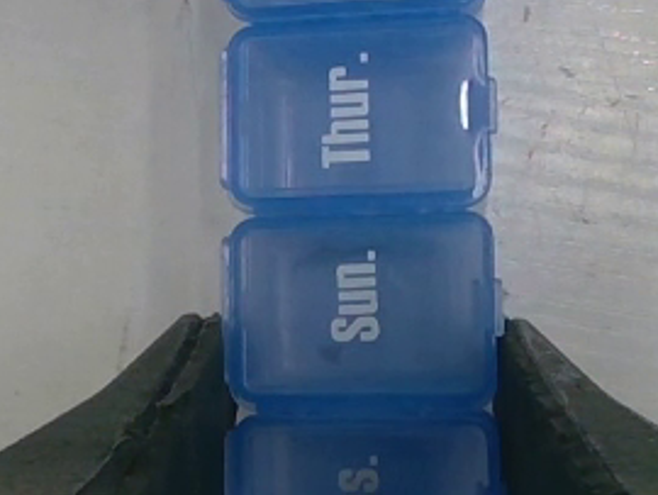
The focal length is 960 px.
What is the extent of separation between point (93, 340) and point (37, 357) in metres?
0.011

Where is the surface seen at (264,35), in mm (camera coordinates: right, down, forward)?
(-9, -31, 140)

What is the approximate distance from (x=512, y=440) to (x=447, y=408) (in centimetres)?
1.0

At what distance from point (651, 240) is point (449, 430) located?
0.047 metres

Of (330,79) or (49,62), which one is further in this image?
(49,62)

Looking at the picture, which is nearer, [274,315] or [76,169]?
[274,315]

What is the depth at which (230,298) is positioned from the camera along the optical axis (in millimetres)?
139

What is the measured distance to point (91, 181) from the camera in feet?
0.554

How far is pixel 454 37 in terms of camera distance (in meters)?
0.134

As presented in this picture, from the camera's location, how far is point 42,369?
169 millimetres

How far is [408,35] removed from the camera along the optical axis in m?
0.135

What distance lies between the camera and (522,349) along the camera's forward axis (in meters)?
0.127

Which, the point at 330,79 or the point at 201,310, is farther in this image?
the point at 201,310

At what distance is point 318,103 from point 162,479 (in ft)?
0.202

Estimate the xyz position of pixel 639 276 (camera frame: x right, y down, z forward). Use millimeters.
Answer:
(50, 5, 151)

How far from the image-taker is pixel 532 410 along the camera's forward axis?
11.2 cm

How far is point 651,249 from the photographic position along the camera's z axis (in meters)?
0.150

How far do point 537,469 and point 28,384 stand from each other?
9.8cm

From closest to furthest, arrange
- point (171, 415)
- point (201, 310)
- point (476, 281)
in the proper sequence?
point (171, 415), point (476, 281), point (201, 310)

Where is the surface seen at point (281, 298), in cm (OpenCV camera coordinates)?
(-0.7, 0.7, 13.7)

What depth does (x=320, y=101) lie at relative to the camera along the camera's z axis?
137 mm

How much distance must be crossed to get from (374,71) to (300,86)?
11 mm

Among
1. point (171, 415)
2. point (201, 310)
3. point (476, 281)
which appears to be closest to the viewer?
point (171, 415)
